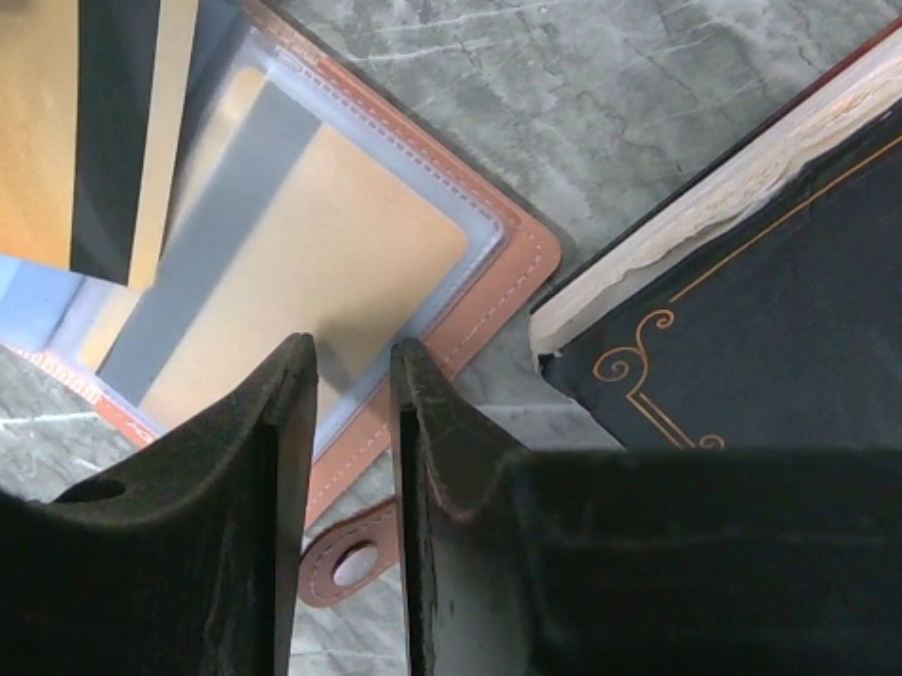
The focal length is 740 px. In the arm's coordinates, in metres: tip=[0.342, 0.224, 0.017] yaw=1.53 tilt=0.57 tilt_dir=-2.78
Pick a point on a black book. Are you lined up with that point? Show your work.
Black book: at (784, 306)
Going straight down, the gripper lands at: (370, 332)
Gap right in the image ~ 0.072 m
Gap up in the image ~ 0.020 m
Image right, in the arm's axes = (cos(yaw), sin(yaw)) = (cos(1.53), sin(1.53)) = (0.041, 0.999)
Image up, in the arm's axes = (-sin(yaw), cos(yaw)) = (-0.999, 0.041)
Move = gap right * image right + gap up * image up = 0.072 * (0.041, 0.999) + 0.020 * (-0.999, 0.041) = (-0.017, 0.073) m
Target = tip + move = (0.342, 0.224) + (-0.017, 0.073) = (0.325, 0.297) m
Distance to move = sqrt((-0.017)**2 + 0.073**2) = 0.075 m
Lined up (within 0.02 m)? 0.075 >= 0.02, so no
